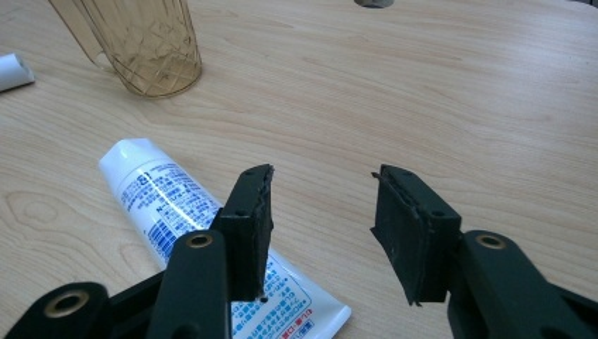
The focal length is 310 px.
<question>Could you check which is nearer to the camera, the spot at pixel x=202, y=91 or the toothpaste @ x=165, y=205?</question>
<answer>The toothpaste @ x=165, y=205.</answer>
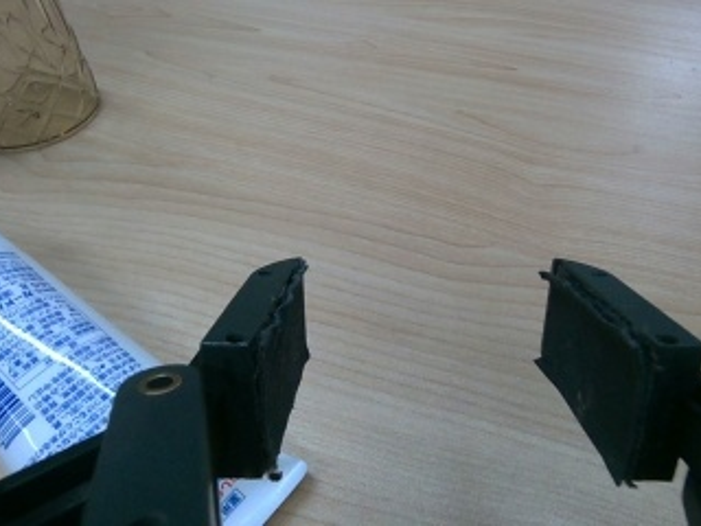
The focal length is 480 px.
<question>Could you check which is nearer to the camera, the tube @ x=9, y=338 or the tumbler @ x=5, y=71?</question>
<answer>The tube.</answer>
